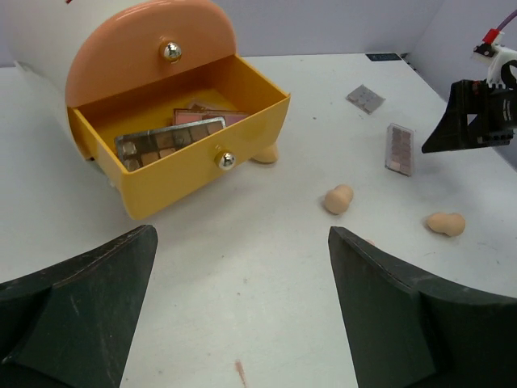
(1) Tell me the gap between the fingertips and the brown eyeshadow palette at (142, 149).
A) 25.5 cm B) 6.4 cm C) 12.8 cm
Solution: A
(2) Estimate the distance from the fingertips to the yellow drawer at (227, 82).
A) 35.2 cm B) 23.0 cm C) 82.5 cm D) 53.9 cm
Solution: A
